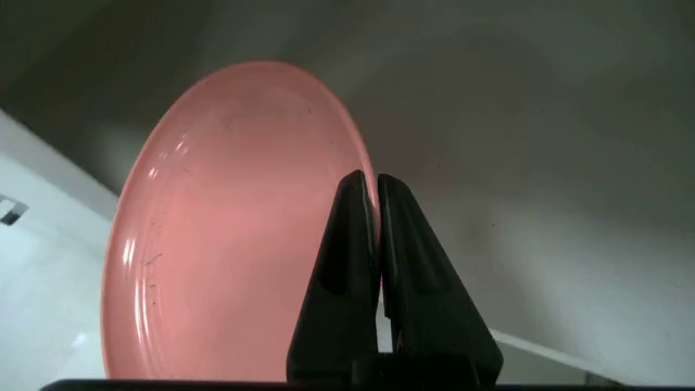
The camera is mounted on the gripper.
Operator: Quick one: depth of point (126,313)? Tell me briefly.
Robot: 0.189 m from the camera.
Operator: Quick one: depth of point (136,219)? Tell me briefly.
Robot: 0.195 m from the camera.
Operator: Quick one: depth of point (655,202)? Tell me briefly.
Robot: 0.217 m from the camera.
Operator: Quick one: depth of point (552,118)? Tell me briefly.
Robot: 0.267 m from the camera.
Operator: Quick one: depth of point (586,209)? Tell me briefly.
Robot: 0.224 m from the camera.
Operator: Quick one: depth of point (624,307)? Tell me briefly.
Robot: 0.190 m from the camera.
